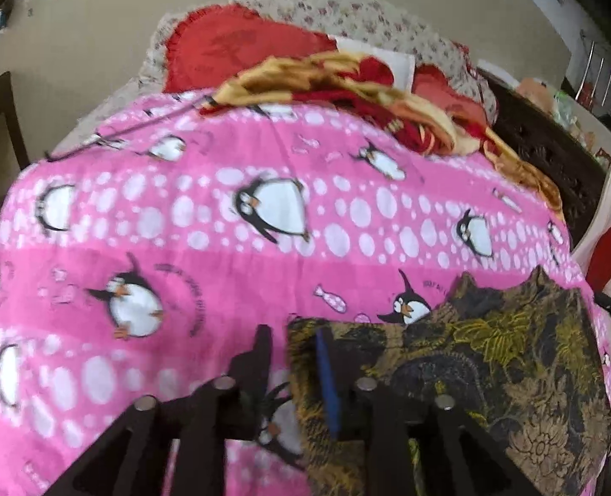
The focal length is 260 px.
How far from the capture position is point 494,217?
0.727ft

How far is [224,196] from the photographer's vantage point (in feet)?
0.55

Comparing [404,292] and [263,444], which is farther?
[404,292]

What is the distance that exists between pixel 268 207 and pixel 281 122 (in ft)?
0.34

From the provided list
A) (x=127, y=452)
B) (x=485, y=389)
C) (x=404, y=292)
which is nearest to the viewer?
(x=127, y=452)

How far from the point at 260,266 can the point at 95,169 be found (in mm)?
165

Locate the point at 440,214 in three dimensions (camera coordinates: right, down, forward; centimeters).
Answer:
(11.7, -3.1, 20.4)

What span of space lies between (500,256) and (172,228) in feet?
0.96

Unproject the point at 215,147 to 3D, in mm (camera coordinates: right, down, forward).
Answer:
(-70, -82, 189)

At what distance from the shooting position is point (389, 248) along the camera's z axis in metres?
0.19

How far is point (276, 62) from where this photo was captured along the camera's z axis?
0.27 meters

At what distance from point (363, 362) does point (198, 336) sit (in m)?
0.09

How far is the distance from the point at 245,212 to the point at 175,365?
10.4cm

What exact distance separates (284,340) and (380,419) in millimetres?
87

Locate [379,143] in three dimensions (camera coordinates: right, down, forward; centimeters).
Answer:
(7.4, -10.5, 23.8)

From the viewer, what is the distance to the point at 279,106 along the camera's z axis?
23.4 cm

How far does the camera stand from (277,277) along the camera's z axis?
160 mm

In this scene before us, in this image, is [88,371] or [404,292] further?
[404,292]

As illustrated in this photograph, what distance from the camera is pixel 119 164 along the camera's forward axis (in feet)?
0.54

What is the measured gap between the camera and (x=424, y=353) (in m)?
0.14

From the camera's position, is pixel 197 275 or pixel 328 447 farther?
pixel 197 275

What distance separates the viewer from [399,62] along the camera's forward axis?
0.61m

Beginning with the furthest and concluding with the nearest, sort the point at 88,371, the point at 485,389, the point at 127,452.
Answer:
1. the point at 485,389
2. the point at 88,371
3. the point at 127,452
